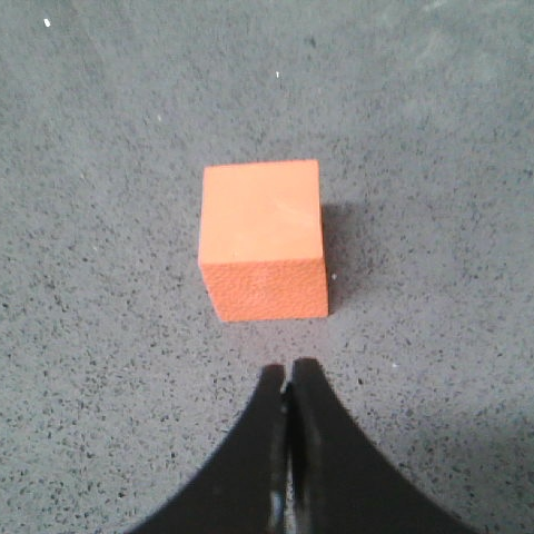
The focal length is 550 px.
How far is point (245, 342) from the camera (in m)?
0.293
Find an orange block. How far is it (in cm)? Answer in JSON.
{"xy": [261, 256], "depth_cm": 25.1}
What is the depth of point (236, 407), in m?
0.273
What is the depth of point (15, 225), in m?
0.352
